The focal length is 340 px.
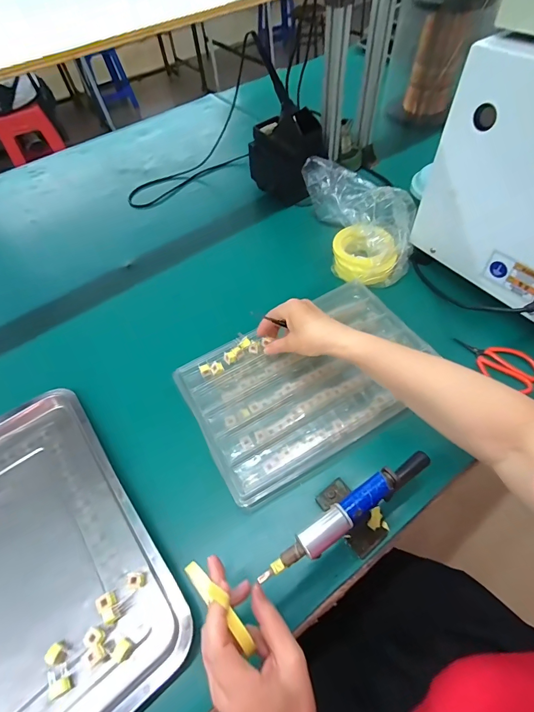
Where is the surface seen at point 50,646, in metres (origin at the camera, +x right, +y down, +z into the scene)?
(-0.225, 0.300, 0.356)

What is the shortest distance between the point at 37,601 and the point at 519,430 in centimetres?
53.0

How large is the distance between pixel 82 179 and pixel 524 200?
92.1cm

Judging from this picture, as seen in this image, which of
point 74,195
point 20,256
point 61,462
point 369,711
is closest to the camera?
point 369,711

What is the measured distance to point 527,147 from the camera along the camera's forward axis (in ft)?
1.28

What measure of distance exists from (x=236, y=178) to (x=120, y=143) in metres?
0.38

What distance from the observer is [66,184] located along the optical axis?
0.85 m

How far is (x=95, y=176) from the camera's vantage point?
0.86m

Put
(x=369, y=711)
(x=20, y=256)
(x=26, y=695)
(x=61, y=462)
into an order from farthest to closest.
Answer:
(x=20, y=256) → (x=61, y=462) → (x=369, y=711) → (x=26, y=695)

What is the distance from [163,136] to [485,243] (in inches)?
33.50

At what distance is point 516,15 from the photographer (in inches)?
14.05

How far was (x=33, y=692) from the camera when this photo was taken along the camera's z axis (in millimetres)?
340

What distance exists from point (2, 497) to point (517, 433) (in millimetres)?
598

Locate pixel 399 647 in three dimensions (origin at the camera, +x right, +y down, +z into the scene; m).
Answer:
(0.165, 0.361, 0.426)

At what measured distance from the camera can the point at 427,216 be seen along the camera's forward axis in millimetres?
543

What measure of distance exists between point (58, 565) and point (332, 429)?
1.190 feet

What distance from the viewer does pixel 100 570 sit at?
39.0 cm

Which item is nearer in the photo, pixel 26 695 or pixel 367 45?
pixel 26 695

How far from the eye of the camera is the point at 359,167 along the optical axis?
0.78 meters

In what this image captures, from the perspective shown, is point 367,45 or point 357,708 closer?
point 357,708

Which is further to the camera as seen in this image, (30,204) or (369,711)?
(30,204)

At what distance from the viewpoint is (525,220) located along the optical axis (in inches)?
17.27

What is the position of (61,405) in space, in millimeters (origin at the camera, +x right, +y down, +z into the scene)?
(-299, 72, 500)
